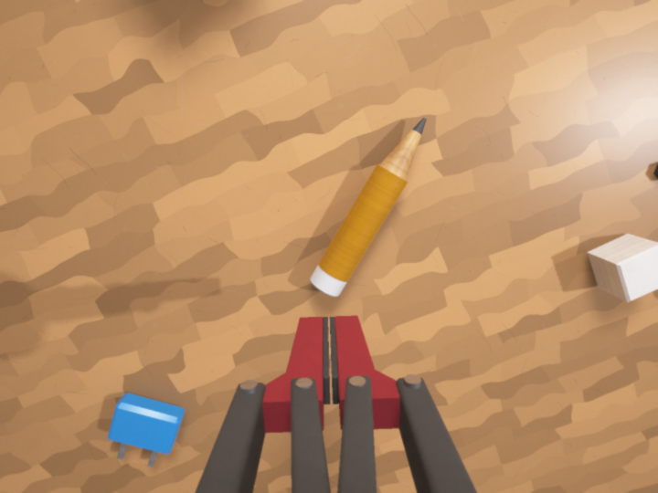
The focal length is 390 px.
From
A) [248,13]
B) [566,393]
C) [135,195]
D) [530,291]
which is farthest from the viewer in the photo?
[566,393]

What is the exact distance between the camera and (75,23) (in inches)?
7.27

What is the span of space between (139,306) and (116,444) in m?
0.098

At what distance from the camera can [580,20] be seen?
19.4cm

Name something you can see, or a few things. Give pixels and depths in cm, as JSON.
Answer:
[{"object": "plug", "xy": [145, 425], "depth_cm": 22.9}, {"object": "block", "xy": [626, 267], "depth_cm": 20.4}, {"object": "marker", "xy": [366, 215], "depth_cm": 19.7}]

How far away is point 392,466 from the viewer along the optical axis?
0.858ft

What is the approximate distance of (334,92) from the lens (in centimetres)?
19.8

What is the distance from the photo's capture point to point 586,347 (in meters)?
0.244

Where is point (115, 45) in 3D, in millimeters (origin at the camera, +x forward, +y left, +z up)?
(188, 102, 97)

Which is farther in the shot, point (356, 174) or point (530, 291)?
point (530, 291)

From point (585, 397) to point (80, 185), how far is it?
32.7 cm

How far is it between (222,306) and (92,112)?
120 millimetres

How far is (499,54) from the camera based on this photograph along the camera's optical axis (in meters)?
0.196

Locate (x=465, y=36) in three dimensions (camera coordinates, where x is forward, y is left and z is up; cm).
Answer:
(19.3, -6.8, 10.4)

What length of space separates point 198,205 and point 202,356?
0.091m

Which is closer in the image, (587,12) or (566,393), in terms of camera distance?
(587,12)

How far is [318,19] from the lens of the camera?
0.619 ft

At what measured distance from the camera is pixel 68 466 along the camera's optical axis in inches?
9.86
